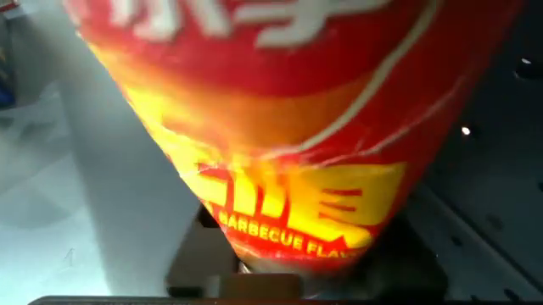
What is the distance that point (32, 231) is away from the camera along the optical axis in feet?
0.618

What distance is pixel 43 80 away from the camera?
0.268 meters

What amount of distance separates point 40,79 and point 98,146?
0.125m

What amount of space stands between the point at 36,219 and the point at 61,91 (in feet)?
0.414

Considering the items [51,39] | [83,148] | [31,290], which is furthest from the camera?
[51,39]

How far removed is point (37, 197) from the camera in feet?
0.660

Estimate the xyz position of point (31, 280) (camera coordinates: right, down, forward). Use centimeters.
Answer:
(-15.0, 8.1, 17.3)

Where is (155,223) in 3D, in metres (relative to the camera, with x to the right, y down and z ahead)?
(-0.075, 0.047, 0.180)

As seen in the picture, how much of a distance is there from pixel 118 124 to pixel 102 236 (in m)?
0.093

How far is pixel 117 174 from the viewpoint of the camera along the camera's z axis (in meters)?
0.203

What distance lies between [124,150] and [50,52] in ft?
0.590

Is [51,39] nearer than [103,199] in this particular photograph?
No

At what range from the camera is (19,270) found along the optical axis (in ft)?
0.580

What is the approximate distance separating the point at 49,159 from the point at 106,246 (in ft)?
0.320

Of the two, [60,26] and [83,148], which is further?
[60,26]

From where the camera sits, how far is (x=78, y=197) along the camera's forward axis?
0.197m

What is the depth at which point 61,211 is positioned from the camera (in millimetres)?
193

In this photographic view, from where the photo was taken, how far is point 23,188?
8.15 inches

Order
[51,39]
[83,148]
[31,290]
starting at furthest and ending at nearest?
[51,39] > [83,148] > [31,290]

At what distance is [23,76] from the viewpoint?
10.85 inches

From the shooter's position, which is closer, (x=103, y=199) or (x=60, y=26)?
(x=103, y=199)

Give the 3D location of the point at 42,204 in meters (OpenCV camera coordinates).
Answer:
(-0.164, 0.038, 0.198)
